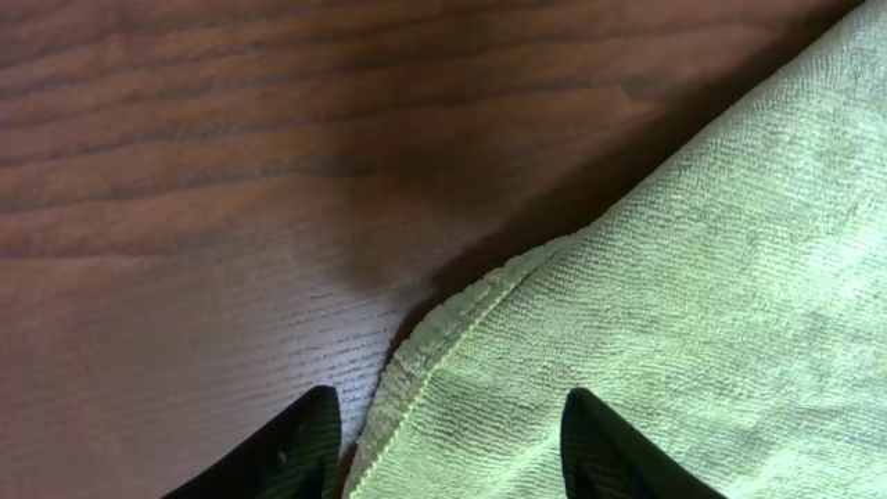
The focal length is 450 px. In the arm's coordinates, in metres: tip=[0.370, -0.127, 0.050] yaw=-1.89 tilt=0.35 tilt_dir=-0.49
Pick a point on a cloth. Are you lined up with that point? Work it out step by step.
Cloth: pixel (700, 309)
Where the gripper would land: (434, 338)
Gap right in the image ≈ 0.092 m
Gap up in the image ≈ 0.007 m
Image right, in the arm's axes = (cos(yaw), sin(yaw)) = (cos(-1.89), sin(-1.89)) = (-0.314, -0.949)
Image up, in the arm's axes = (-sin(yaw), cos(yaw)) = (0.949, -0.314)
Move = gap right × image right + gap up × image up = 0.092 × (-0.314, -0.949) + 0.007 × (0.949, -0.314) = (-0.022, -0.090) m
New position = tip + move = (0.370, -0.127) + (-0.022, -0.090) = (0.348, -0.217) m
Length of the move = √((-0.022)² + (-0.090)²) = 0.093 m
Lined up (within 0.02 m)? 0.093 ≥ 0.02, so no
